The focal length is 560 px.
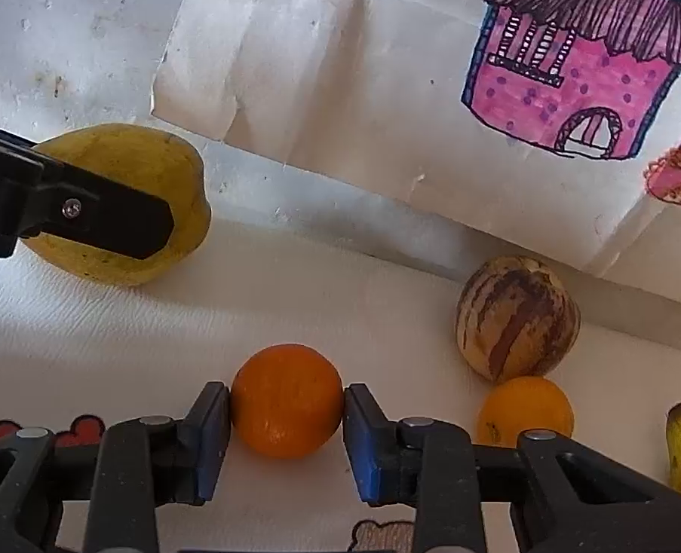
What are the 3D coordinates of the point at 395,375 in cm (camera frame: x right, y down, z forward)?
(2.0, 3.6, 20.2)

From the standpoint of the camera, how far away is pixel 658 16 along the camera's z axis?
15.8 centimetres

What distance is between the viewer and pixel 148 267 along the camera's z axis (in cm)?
17.2

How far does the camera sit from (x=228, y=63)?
0.569 ft

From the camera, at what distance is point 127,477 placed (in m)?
0.074

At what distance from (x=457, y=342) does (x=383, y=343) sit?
0.093 ft

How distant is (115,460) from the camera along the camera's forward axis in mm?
78

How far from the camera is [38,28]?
181 millimetres

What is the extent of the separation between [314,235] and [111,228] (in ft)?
0.364

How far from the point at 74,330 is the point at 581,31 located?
0.198 meters

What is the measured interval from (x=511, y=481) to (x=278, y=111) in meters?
0.137

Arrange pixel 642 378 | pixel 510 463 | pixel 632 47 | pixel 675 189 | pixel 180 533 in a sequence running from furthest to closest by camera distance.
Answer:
pixel 642 378 > pixel 675 189 > pixel 632 47 > pixel 180 533 > pixel 510 463

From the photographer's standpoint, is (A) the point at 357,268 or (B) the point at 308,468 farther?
(A) the point at 357,268

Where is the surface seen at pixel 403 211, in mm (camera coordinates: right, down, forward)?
(25, -26, 226)

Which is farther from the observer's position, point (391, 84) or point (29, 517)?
point (391, 84)

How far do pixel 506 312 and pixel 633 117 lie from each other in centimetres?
8.7

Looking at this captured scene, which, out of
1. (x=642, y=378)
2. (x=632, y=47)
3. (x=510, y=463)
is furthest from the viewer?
(x=642, y=378)

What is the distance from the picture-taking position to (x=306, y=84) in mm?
179

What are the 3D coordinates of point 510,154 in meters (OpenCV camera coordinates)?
(0.063, -0.044, 0.198)

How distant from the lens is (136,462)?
0.079 meters

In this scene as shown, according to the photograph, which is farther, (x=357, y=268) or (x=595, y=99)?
(x=357, y=268)

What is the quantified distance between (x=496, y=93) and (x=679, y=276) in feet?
0.429

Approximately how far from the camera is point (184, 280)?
200mm
